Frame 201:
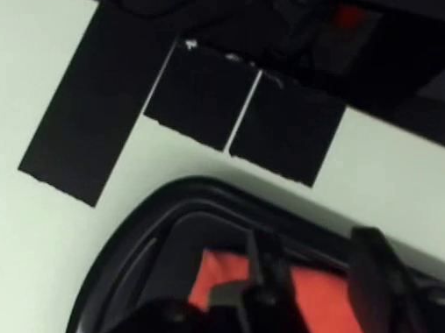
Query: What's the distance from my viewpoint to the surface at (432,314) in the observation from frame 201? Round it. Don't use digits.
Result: Twelve centimetres.
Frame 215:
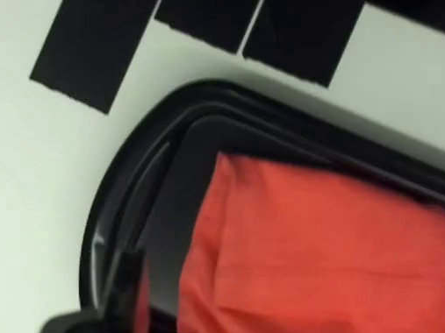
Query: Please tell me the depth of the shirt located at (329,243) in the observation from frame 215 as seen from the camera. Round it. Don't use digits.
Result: Thirty-three centimetres.
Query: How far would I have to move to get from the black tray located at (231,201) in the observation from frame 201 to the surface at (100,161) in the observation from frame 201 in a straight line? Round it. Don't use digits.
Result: Eight centimetres.
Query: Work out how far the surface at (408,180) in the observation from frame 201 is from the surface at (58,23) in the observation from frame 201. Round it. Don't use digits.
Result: Twenty-one centimetres.
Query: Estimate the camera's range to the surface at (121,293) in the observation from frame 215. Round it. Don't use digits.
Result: Thirteen centimetres.
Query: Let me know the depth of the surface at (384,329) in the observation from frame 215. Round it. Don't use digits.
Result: Thirty-three centimetres.
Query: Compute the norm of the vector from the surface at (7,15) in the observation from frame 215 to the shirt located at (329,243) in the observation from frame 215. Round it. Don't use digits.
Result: Twenty-two centimetres.
